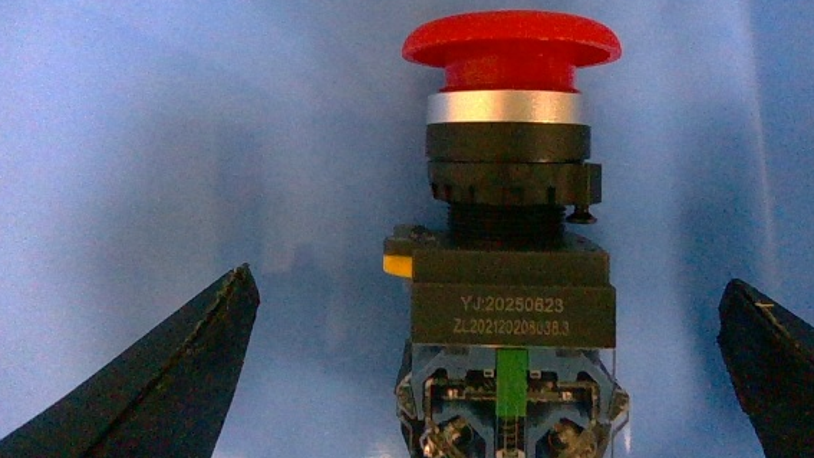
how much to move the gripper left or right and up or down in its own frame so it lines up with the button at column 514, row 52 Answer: Right 0.2 in, up 1.5 in.
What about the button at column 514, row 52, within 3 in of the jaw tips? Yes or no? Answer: Yes.
